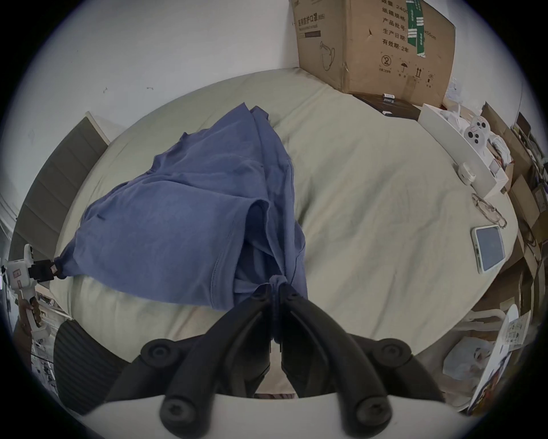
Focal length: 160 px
how far is it the spot at pixel column 161, row 111 to the spot at pixel column 190, row 220
Use centimetres. Leave out the unit.
=> 86.1
Of the spot at pixel column 211, row 305 and the spot at pixel column 355, row 222, which one is farther from the camera?
=> spot at pixel column 355, row 222
Taking 40 cm as the threshold, is the spot at pixel column 348, row 133 beyond it from the camera? Write 1 for yes and 0 for no.
=> 0
